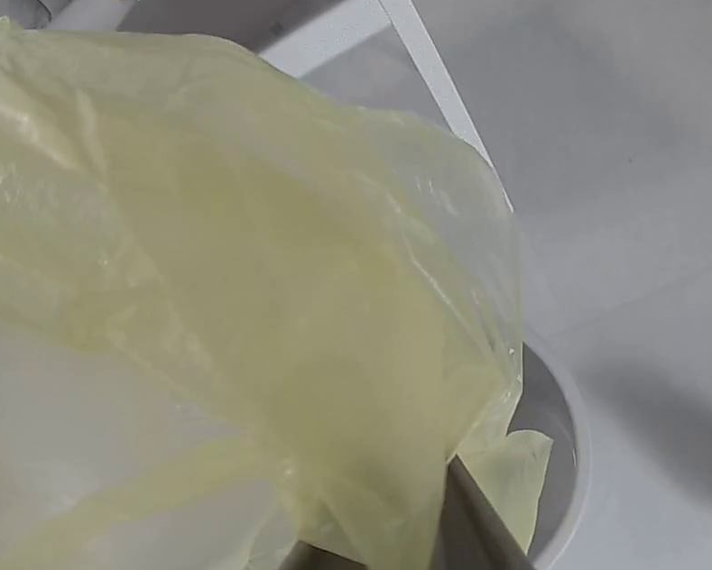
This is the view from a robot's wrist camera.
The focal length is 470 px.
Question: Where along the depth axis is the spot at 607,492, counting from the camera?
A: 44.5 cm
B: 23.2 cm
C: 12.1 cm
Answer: A

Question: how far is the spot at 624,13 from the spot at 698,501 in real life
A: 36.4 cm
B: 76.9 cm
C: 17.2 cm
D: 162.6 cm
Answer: B

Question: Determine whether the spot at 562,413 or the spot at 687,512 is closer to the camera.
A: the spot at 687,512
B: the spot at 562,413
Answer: B

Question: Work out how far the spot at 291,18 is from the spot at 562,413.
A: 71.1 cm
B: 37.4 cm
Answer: B

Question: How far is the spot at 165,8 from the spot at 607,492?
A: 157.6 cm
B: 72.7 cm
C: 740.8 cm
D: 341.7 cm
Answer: B

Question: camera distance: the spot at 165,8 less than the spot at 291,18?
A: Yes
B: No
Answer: B

